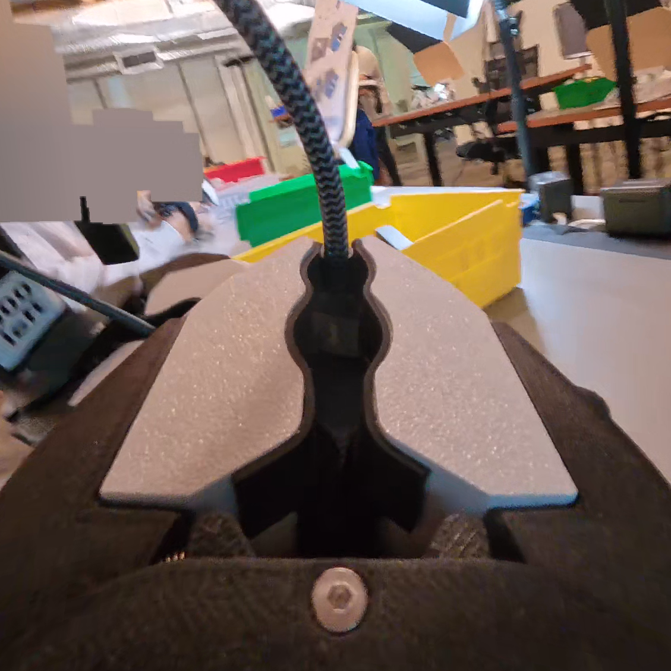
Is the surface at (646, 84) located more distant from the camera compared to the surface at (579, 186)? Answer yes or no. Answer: no
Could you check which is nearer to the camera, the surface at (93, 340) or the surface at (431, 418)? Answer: surface at (431, 418)
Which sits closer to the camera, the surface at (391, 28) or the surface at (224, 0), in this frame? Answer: surface at (224, 0)
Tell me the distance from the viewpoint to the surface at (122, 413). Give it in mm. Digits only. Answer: 78
